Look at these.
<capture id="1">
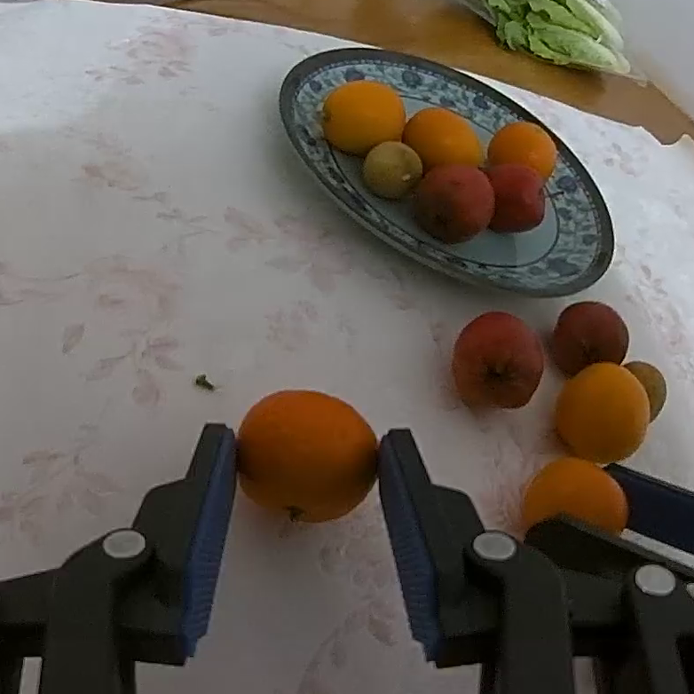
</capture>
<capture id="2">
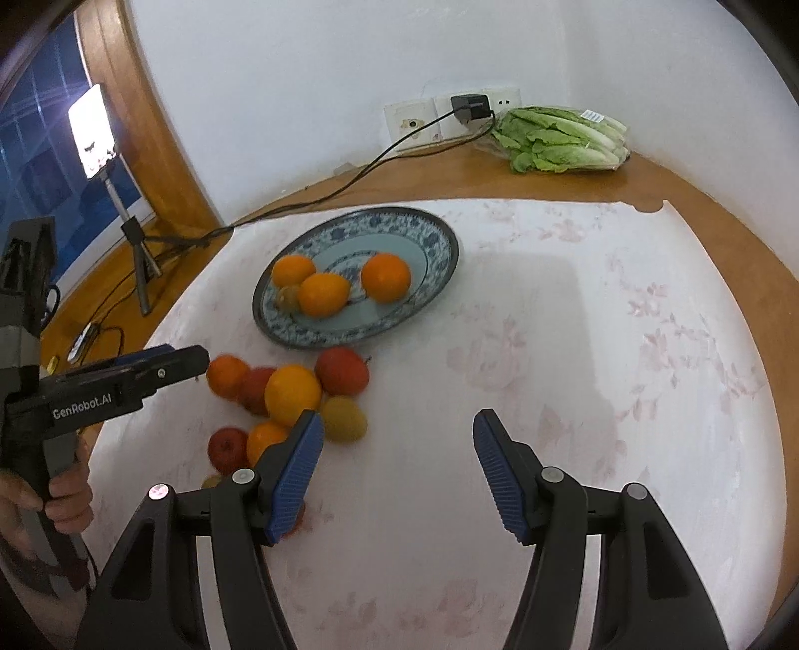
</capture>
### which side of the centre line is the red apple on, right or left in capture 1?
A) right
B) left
A

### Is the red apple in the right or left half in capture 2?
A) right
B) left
B

